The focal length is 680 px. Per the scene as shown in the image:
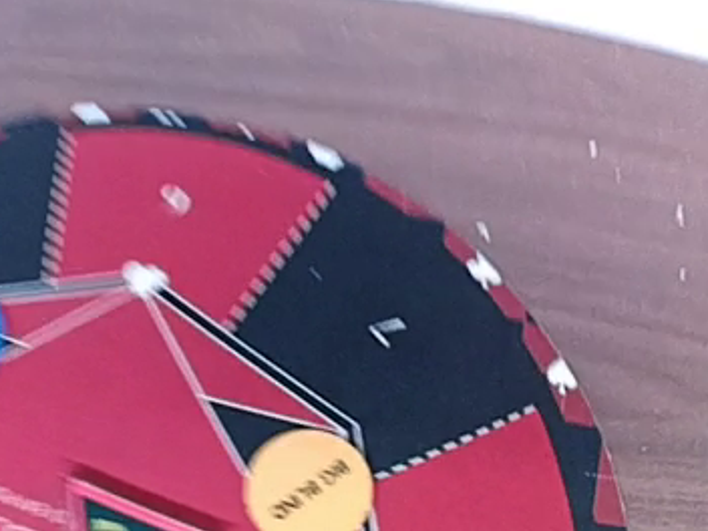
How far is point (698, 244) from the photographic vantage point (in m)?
0.33

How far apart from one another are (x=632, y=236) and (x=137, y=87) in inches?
10.83

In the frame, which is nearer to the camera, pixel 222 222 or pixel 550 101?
pixel 222 222

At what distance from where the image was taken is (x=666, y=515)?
265 mm

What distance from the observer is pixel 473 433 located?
0.28m

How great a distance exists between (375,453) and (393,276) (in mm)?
81

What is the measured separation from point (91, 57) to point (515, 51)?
250 mm

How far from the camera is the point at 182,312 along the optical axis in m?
0.29

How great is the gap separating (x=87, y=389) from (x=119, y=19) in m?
0.23

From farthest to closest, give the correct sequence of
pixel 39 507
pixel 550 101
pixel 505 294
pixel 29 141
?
pixel 550 101
pixel 29 141
pixel 505 294
pixel 39 507

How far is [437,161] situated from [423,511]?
0.563 ft

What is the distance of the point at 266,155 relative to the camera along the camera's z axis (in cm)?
33.4

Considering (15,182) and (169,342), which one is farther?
(15,182)

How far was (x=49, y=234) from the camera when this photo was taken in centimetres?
30.6

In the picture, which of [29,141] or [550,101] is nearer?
[29,141]

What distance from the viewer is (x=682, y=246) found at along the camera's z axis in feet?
1.08

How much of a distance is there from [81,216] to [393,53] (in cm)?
19.4

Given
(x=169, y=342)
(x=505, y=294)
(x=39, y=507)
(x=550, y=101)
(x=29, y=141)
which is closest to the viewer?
(x=39, y=507)

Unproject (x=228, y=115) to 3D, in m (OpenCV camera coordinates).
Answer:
(-0.065, -0.079, 0.348)

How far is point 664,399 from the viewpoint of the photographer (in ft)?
0.95

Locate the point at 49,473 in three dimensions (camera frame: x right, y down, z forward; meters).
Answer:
(-0.125, 0.088, 0.255)

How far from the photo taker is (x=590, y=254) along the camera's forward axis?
0.32 m

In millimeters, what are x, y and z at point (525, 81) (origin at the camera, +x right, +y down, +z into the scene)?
(100, -104, 375)
